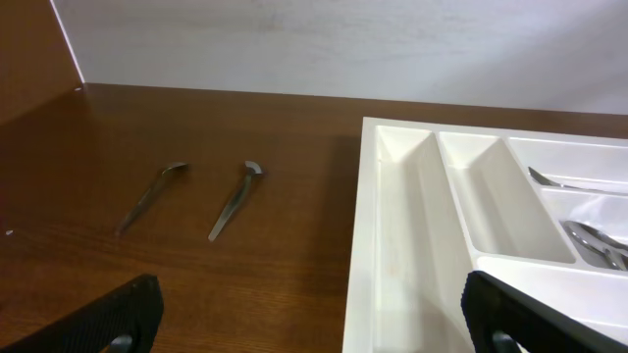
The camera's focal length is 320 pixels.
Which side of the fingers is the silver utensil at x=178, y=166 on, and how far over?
18.1 cm to the left
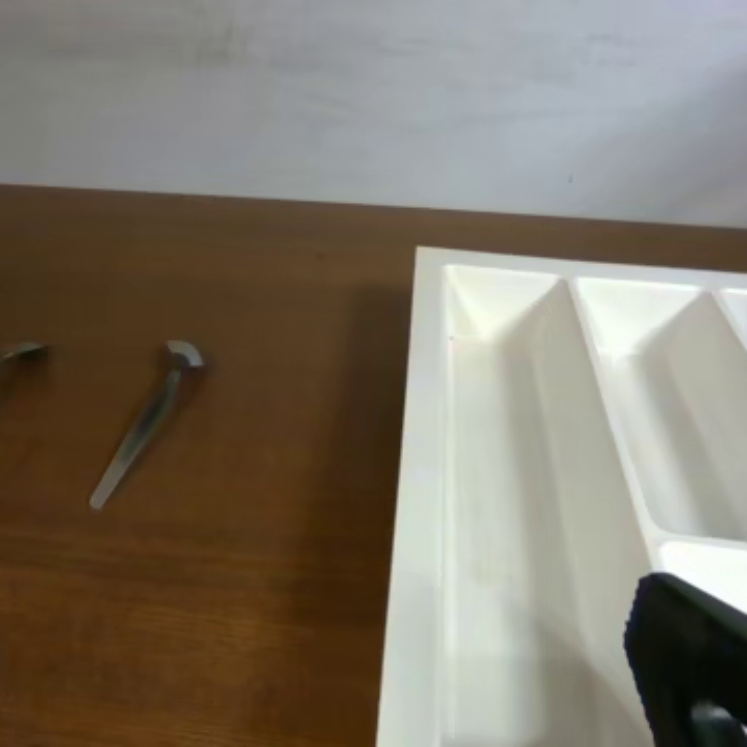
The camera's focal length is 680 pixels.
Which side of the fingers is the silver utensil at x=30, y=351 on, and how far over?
17.8 cm to the left
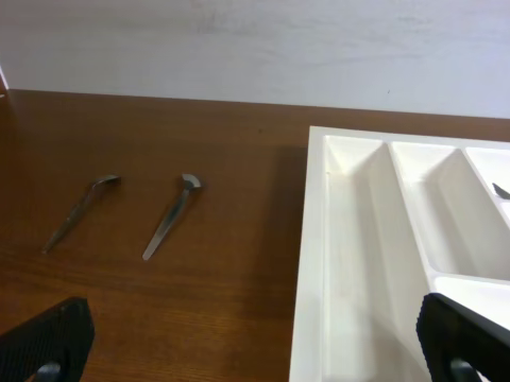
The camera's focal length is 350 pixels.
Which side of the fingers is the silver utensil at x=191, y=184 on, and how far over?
8.0 cm to the left
